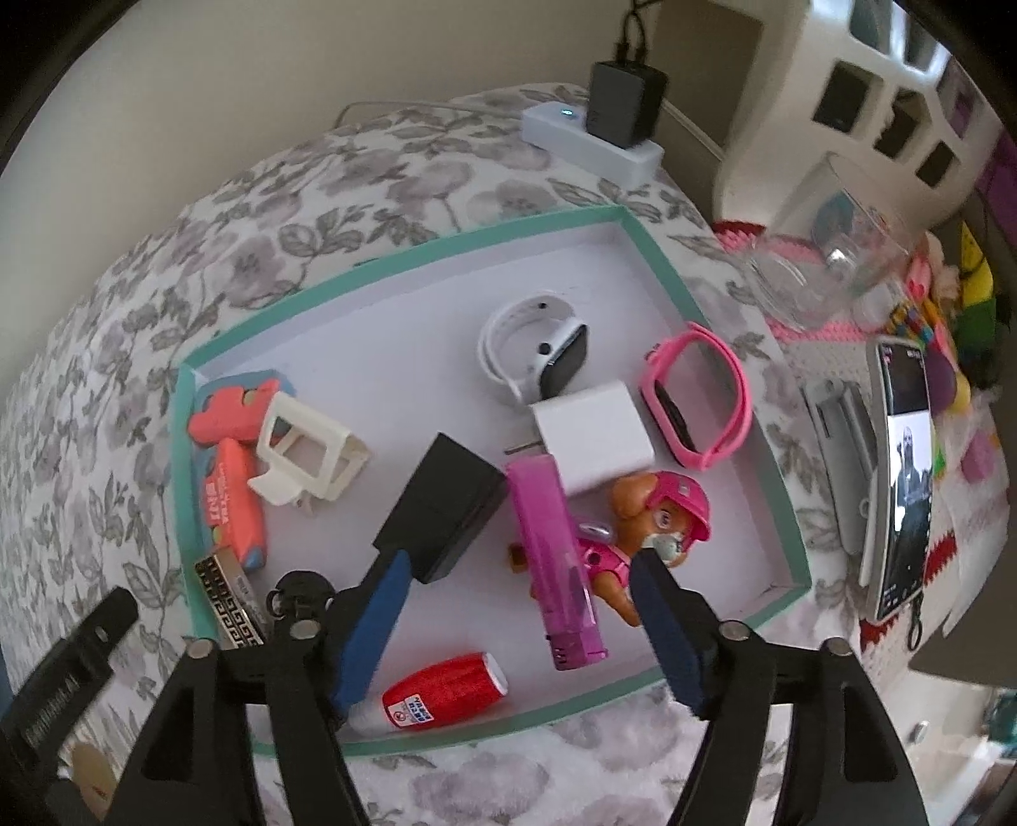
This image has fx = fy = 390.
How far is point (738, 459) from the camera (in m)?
0.175
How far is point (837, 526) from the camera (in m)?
0.170
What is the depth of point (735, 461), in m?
0.178
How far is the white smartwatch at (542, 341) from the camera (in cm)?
17.3
